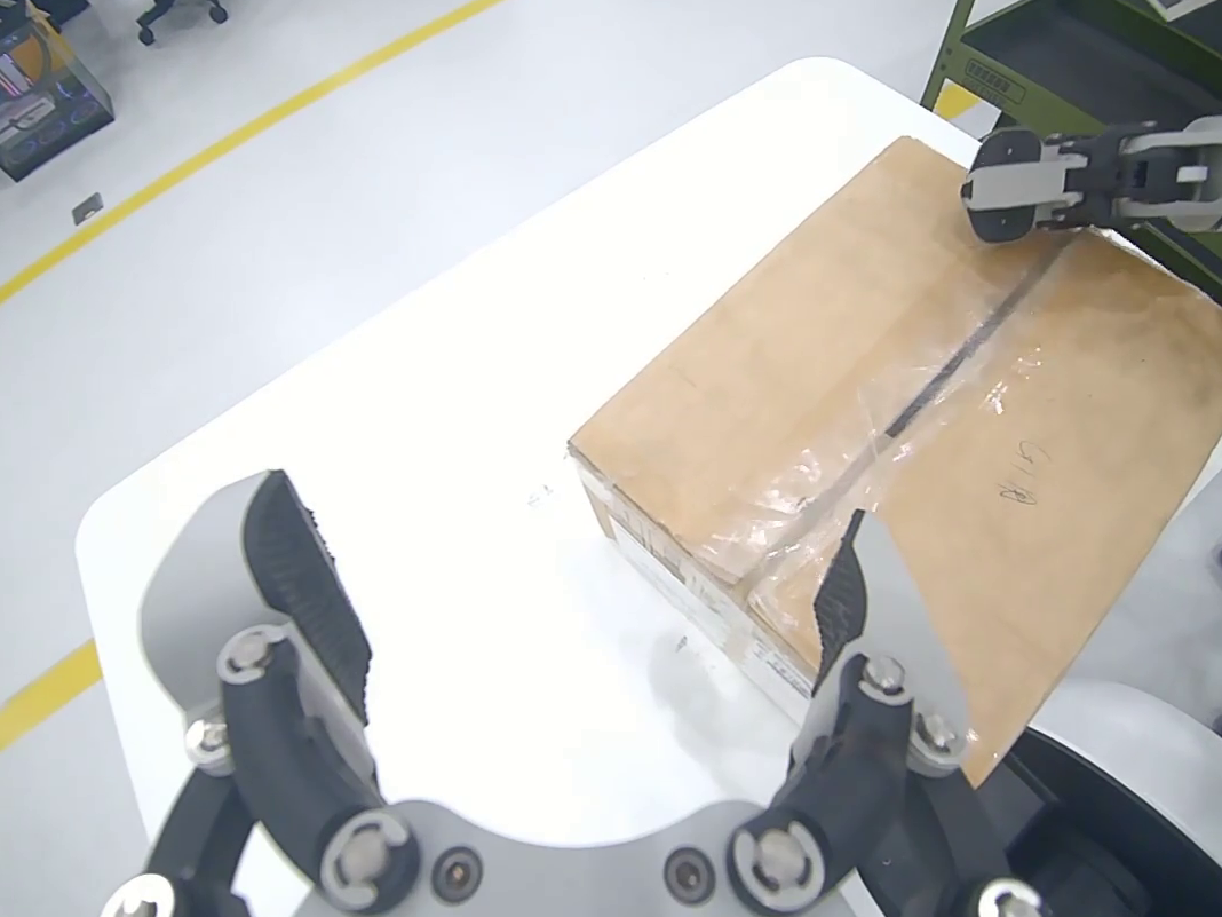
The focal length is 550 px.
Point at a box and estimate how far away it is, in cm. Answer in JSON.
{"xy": [933, 417], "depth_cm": 27.3}
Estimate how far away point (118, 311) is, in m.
1.570
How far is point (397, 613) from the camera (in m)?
0.448
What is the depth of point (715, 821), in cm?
6.3
